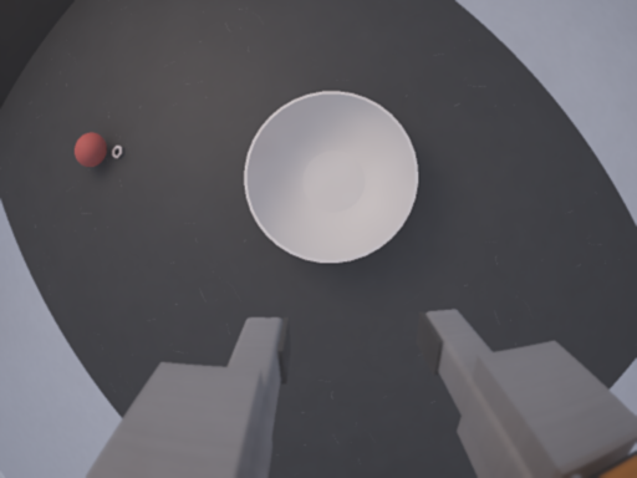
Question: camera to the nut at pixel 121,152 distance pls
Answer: 17.6 inches.

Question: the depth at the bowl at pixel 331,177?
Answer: 16.2 inches.

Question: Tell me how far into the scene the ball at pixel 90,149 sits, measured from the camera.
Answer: 16.3 inches.

